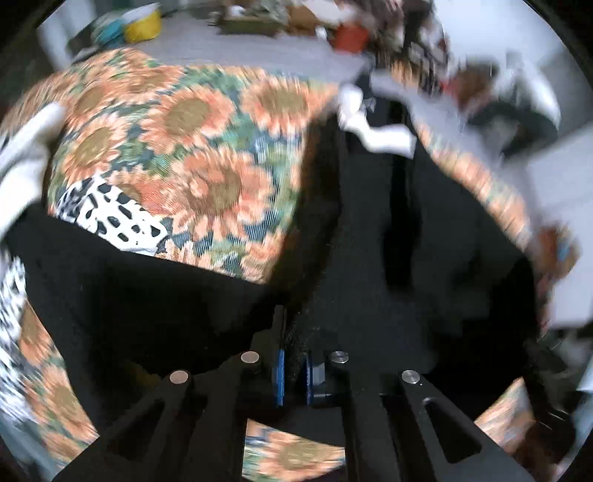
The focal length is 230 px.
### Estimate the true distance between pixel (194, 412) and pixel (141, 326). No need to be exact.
Pixel (194, 412) and pixel (141, 326) sit about 4 in from each other.

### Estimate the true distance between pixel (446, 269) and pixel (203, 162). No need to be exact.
Pixel (446, 269) and pixel (203, 162) sit about 9 in from each other.

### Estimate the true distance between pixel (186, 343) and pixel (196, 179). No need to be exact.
Pixel (186, 343) and pixel (196, 179) sit about 5 in from each other.

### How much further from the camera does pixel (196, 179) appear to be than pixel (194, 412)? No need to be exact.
Measured from the camera, pixel (196, 179) sits behind pixel (194, 412) by 5 in.

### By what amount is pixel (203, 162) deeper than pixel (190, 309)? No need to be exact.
Subtracting the depth of pixel (190, 309) from that of pixel (203, 162) gives 2 in.

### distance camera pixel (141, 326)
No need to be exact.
In this image, the depth of pixel (141, 326) is roughly 4 in.

